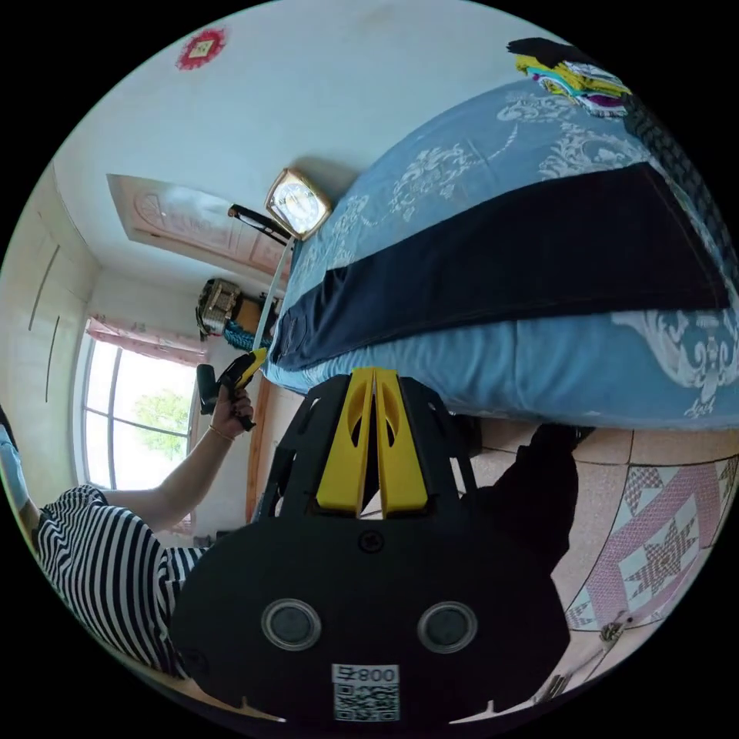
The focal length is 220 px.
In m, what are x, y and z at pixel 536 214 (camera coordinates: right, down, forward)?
(0.210, -0.209, 0.185)

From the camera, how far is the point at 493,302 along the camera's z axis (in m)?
0.220

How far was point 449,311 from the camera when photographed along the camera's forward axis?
0.868ft

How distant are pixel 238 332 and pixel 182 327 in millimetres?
1003

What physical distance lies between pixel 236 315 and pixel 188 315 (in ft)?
3.133

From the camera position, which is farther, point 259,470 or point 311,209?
point 259,470

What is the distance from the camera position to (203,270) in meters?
1.734

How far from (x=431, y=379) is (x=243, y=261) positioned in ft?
7.530

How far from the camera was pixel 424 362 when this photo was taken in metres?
0.295

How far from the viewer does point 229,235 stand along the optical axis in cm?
134.7

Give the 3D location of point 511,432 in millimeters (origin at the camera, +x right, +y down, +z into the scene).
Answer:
(443, 179, 605)

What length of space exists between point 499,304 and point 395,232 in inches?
13.72

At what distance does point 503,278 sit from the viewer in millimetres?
213

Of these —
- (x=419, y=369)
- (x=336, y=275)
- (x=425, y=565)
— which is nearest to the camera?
(x=425, y=565)

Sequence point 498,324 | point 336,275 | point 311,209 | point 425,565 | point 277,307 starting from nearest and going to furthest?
point 425,565 < point 498,324 < point 336,275 < point 311,209 < point 277,307

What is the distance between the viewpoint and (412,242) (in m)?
0.368

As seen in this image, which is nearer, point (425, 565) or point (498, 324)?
point (425, 565)

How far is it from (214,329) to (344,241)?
7.388 feet

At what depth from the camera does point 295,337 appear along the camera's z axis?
71.6 cm

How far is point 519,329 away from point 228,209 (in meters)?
1.829

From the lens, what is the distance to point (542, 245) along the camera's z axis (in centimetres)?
17.8

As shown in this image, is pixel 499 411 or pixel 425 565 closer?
pixel 425 565

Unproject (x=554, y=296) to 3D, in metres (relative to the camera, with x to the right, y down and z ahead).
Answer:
(0.182, -0.080, 0.165)
